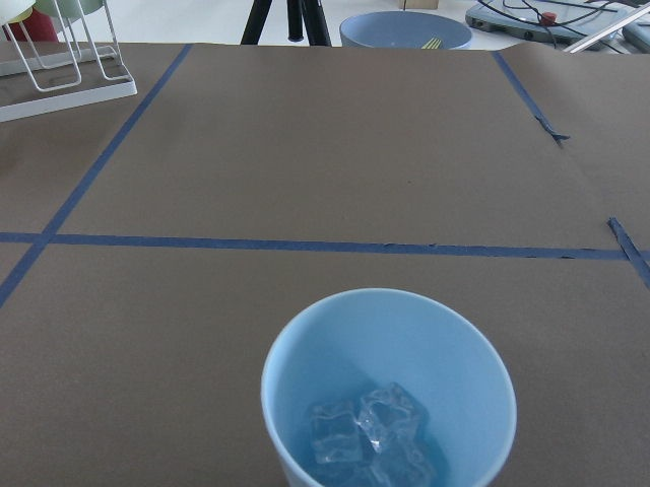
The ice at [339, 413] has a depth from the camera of 20.9 centimeters.
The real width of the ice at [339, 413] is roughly 2.0 centimeters.
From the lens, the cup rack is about 49.2 centimeters away.
